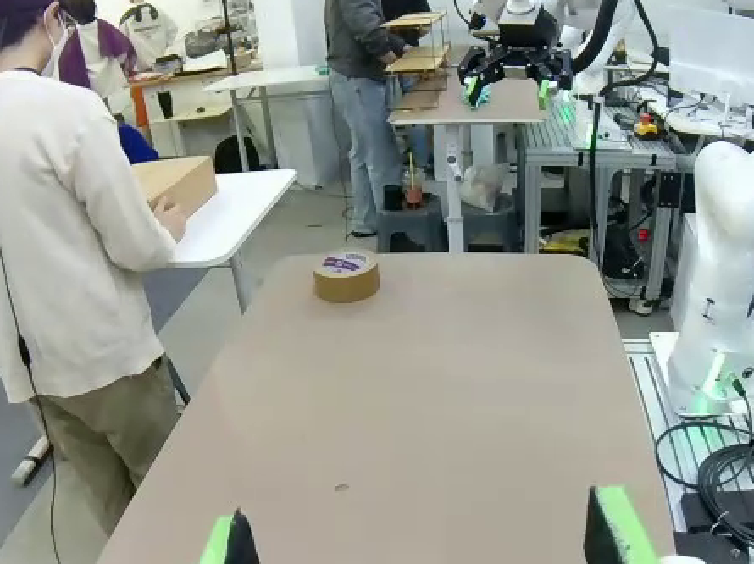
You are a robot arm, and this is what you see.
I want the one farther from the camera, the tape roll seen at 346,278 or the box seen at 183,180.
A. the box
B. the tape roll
A. the box

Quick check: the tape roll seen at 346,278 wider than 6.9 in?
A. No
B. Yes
A. No

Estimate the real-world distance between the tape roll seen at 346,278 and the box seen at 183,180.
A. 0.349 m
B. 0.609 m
B. 0.609 m

